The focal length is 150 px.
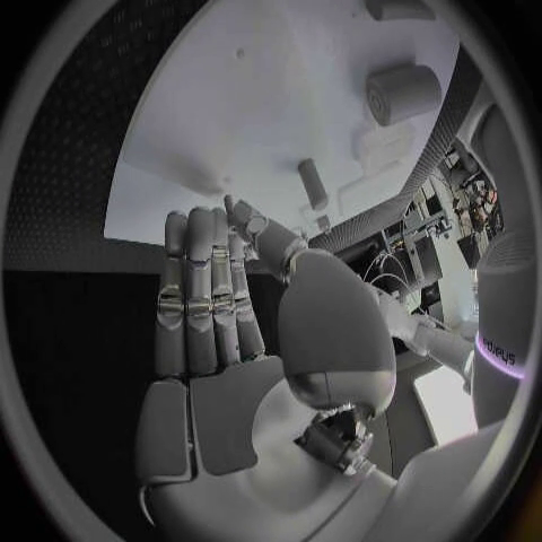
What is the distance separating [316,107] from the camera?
8.5 cm

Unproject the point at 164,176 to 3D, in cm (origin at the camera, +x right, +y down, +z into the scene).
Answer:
(-8.1, -5.9, 9.4)

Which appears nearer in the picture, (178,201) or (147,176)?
(147,176)

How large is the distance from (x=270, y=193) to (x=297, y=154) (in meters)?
0.051

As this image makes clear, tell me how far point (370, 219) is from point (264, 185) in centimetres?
43.3

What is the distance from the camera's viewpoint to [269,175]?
13.7 centimetres

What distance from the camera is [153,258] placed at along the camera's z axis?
0.204 meters

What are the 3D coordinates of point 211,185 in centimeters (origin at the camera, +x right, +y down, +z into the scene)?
(-5.0, -6.1, 12.3)

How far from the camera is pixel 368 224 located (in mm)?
449

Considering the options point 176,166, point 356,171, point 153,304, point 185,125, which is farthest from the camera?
point 153,304

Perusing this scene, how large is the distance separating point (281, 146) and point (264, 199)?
0.213ft

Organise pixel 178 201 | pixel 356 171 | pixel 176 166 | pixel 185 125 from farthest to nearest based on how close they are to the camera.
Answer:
pixel 356 171 > pixel 178 201 > pixel 176 166 > pixel 185 125

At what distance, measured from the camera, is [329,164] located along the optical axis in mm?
149

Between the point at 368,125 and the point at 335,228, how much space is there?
297 mm

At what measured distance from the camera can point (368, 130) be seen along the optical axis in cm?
10.8

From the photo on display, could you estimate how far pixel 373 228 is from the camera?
1.747 feet

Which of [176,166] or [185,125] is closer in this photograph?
[185,125]

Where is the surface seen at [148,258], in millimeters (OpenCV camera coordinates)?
(-191, -15, 199)

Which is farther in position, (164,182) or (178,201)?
(178,201)

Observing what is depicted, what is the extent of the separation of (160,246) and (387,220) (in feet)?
2.378

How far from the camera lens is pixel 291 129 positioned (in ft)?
0.324

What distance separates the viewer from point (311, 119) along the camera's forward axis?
9.4 cm

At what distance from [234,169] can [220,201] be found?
3.8cm
